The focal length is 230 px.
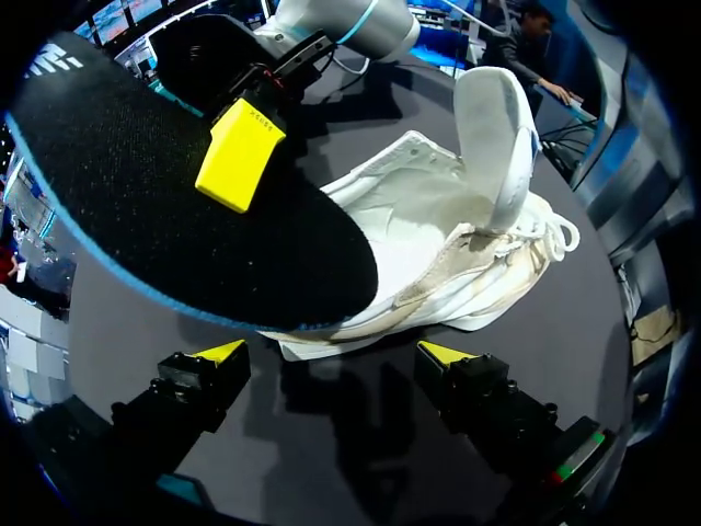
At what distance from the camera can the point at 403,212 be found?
14.8 centimetres

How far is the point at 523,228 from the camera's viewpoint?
0.101 meters

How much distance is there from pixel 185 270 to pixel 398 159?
4.29 inches

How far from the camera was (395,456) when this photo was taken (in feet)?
0.437

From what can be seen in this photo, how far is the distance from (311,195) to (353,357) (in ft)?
0.417

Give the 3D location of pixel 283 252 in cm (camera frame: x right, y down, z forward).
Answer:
(-2.1, -0.3, 7.9)

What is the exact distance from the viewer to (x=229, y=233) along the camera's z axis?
0.208 feet

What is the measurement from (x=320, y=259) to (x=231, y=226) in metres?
0.039

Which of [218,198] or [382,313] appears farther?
[382,313]

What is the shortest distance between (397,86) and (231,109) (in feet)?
1.437

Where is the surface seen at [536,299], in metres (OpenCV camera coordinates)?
(0.196, 0.038, 0.173)

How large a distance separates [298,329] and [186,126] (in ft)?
0.278

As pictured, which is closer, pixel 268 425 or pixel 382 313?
pixel 382 313

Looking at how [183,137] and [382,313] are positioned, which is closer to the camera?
[183,137]

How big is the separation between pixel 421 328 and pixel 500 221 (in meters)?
0.125

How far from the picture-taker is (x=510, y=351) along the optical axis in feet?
0.518

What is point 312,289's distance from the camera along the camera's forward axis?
8.2cm

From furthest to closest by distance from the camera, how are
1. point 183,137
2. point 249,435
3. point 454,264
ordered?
point 249,435 > point 454,264 > point 183,137

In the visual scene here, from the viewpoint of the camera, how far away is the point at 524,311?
0.559ft

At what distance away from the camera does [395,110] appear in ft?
1.019

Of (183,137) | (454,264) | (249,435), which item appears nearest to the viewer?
(183,137)

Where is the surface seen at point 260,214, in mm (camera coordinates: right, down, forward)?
(-30, -17, 78)

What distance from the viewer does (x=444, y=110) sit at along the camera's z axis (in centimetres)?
31.0
